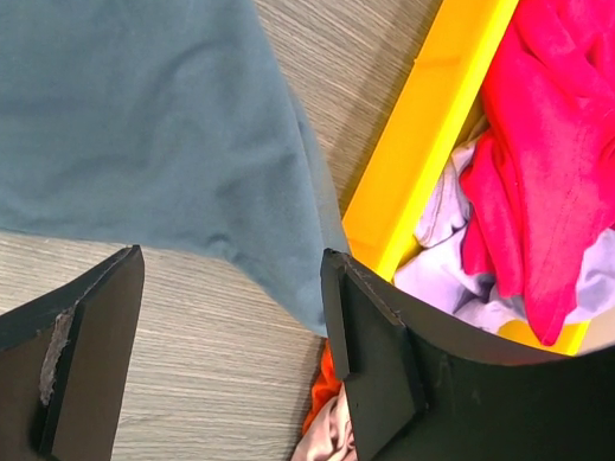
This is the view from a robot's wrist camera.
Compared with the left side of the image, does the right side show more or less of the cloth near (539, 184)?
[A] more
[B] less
[A] more
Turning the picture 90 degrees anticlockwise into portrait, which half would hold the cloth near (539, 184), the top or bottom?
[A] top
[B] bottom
[A] top
